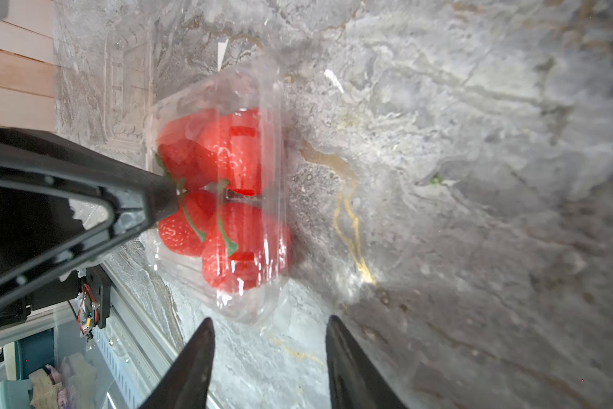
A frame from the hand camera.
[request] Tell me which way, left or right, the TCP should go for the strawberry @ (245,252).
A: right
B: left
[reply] B
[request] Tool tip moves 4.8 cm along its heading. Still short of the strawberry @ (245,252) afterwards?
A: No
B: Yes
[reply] A
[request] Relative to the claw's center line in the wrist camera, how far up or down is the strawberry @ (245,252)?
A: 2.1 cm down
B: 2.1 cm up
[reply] B
